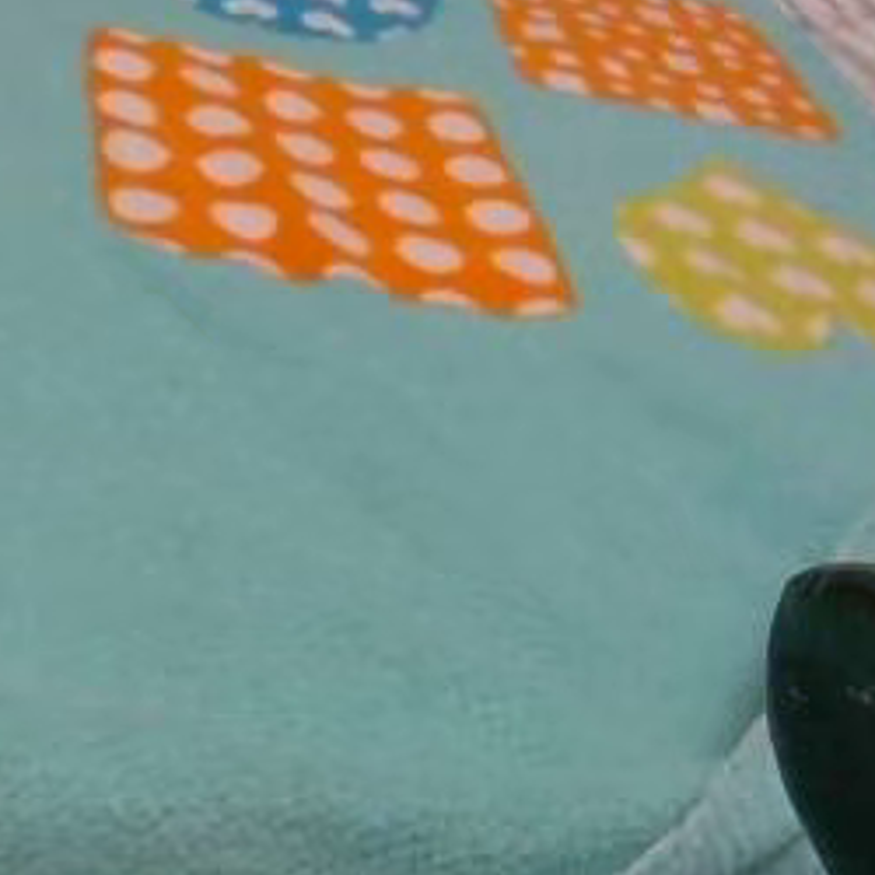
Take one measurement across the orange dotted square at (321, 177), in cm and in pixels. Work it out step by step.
Physical size ≈ 13.6 cm
Opposite edges: (97, 135), (541, 218)
Size in pixels = √((541 − 97)² + (218 − 135)²) = 452 px
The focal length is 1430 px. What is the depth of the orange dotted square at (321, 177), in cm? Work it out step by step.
Depth = focal length × physical size ÷ size in pixels = 1430 × 13.6 ÷ 452 = 43.0 cm
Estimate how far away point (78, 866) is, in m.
0.221
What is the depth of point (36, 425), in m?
0.302
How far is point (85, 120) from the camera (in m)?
0.411
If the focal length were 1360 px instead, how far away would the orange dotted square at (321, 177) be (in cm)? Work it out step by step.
Depth = focal length × physical size ÷ size in pixels = 1360 × 13.6 ÷ 452 = 40.9 cm
